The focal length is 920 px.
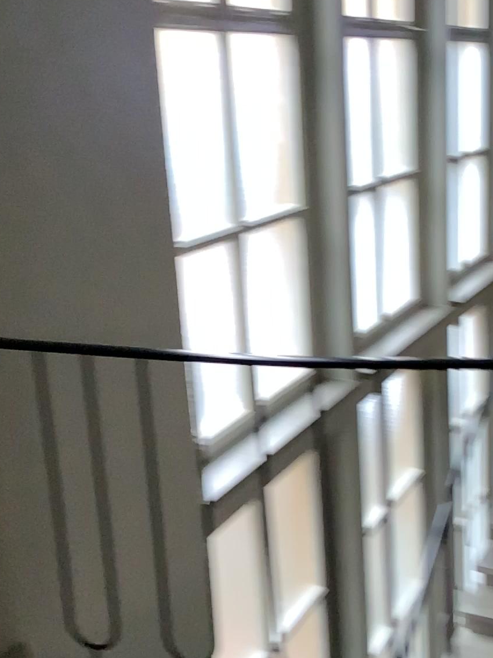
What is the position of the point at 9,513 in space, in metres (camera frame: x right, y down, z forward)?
(-0.63, 0.50, 2.49)

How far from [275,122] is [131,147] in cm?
154

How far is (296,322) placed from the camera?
15.0ft

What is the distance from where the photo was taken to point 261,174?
4.17 m

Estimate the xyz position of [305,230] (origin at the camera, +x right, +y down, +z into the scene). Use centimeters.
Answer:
(29, -48, 454)

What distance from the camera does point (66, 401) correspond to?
2.65 meters

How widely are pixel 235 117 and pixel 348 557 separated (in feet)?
7.95

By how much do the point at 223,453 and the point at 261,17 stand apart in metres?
1.92

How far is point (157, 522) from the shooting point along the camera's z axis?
307 centimetres

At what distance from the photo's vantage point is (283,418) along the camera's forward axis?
413 centimetres

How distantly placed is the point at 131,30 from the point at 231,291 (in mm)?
1422

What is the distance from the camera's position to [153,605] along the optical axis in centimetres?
312

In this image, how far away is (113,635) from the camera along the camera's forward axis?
294cm

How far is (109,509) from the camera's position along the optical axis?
2.84 metres

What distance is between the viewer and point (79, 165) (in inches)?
104

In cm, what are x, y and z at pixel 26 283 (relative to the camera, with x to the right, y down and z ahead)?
(-59, -12, 248)
